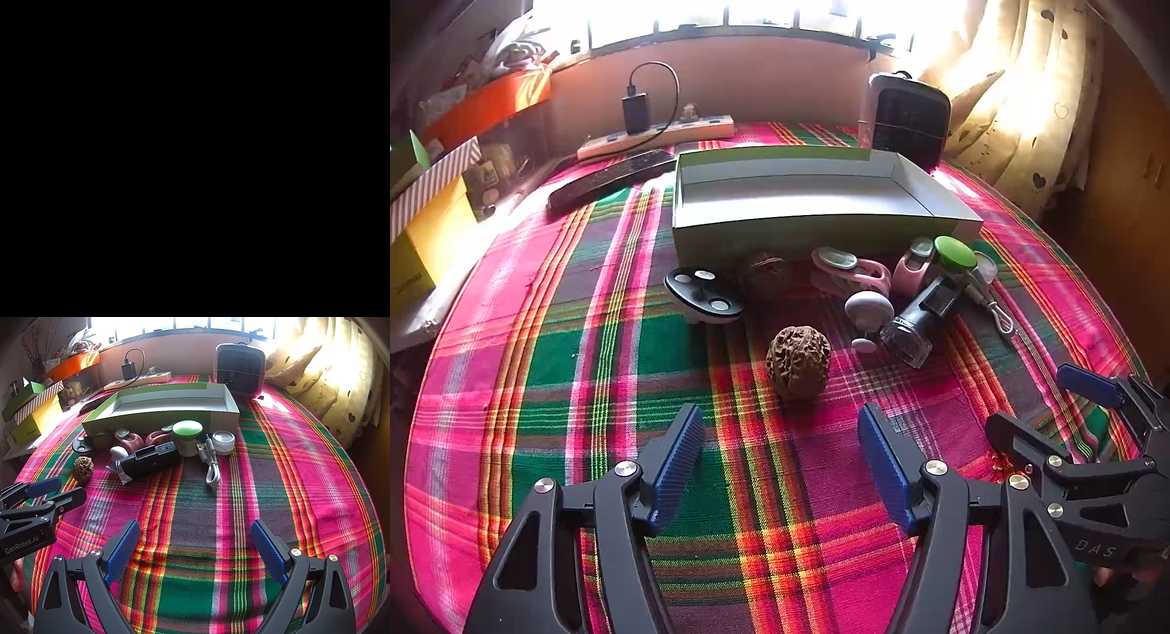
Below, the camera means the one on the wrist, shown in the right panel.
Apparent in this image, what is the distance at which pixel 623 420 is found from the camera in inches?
4.67

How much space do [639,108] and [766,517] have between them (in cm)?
50.8

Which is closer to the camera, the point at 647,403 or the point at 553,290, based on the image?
the point at 647,403

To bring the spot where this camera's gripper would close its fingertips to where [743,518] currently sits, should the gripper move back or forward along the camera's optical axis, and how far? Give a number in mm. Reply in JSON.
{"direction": "back", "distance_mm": 33}

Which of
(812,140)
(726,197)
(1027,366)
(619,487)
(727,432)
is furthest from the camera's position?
(812,140)

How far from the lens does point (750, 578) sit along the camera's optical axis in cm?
8.3

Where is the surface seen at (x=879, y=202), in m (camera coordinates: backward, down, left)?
(-0.257, -0.122, -0.095)

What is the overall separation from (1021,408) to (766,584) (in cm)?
16.1

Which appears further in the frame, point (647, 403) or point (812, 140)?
point (812, 140)

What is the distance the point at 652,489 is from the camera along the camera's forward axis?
0.067 meters

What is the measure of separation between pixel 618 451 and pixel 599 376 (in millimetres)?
42

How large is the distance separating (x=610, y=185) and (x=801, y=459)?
0.312 m

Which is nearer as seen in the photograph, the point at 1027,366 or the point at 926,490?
the point at 926,490

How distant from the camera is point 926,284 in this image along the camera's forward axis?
16.6 centimetres

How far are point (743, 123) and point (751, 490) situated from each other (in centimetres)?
57.1

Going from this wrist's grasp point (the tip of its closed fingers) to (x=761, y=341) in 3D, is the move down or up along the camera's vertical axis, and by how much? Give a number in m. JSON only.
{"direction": "up", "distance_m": 0.030}

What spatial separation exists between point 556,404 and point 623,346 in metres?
0.049

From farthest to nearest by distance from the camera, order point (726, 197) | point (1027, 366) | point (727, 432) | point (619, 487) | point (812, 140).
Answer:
point (812, 140), point (726, 197), point (1027, 366), point (727, 432), point (619, 487)

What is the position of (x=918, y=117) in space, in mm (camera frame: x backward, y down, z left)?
(-265, -255, -166)

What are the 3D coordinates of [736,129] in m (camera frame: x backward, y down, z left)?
(-0.425, -0.343, 0.072)

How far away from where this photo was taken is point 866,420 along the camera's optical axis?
0.349 ft

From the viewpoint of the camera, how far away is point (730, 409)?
127 mm

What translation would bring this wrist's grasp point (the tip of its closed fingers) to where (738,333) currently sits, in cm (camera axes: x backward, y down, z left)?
(-2.3, -3.4, 2.1)

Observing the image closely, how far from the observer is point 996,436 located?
113 millimetres

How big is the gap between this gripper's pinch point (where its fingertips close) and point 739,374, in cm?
2.5

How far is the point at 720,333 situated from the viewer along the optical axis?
15.3cm

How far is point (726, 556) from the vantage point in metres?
0.087
